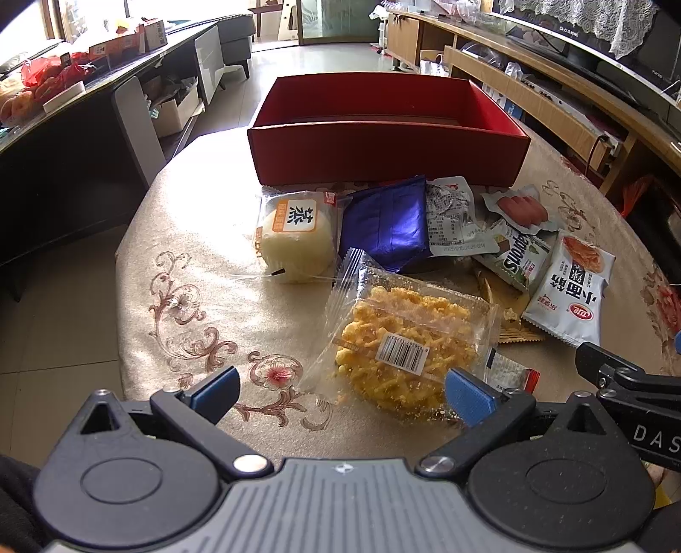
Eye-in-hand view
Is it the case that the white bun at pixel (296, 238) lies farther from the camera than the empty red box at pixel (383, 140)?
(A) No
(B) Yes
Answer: A
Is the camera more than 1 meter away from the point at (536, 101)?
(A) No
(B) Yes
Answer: A
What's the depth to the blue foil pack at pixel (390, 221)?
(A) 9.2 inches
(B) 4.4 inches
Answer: A
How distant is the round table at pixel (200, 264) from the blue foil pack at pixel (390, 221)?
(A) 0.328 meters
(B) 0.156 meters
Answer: B
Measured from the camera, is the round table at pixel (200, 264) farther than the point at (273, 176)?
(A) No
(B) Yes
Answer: A
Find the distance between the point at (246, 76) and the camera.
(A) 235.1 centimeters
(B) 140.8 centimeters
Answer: B
